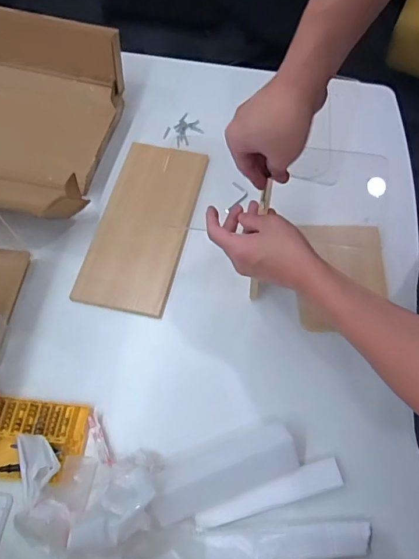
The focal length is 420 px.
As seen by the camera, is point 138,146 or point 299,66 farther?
point 138,146

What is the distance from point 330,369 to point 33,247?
0.555 metres

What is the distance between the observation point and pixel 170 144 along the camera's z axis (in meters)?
0.864

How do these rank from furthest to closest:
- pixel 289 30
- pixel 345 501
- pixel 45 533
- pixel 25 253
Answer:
pixel 289 30 > pixel 25 253 > pixel 345 501 > pixel 45 533

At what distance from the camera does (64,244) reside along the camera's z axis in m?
0.765

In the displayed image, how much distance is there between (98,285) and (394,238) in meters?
0.532

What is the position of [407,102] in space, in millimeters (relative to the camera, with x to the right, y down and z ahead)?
(806, -697, 1658)

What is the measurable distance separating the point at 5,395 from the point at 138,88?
2.164ft

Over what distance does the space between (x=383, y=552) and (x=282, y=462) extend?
0.634ft

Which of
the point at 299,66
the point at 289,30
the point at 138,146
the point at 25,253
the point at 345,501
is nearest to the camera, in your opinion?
the point at 299,66

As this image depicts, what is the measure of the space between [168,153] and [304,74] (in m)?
0.508

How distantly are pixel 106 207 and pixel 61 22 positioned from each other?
13.99 inches

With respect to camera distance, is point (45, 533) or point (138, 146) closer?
point (45, 533)

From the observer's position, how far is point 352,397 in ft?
2.160

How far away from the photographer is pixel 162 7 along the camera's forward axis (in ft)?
7.505

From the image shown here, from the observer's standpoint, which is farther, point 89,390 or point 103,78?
point 103,78

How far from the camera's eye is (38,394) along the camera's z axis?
64.9 centimetres

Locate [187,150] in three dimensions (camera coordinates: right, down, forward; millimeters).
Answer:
(-36, -245, 846)

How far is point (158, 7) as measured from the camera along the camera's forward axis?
7.519ft

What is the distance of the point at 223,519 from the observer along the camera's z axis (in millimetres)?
550

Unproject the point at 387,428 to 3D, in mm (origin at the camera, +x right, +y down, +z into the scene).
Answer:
(283, 238, 618)

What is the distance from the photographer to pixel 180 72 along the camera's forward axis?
0.959 m

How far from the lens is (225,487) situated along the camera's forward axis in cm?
55.3
